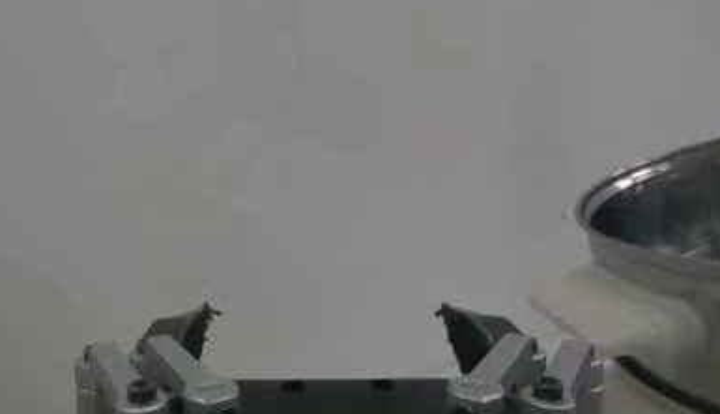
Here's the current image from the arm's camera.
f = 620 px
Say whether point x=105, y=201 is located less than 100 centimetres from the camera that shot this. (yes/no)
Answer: yes
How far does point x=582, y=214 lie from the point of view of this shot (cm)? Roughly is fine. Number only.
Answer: 37
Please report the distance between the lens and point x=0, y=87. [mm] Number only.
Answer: 578
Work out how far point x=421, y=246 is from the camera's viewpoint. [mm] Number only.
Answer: 682
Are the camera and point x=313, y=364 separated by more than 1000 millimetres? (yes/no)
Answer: no
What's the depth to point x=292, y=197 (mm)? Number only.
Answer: 649
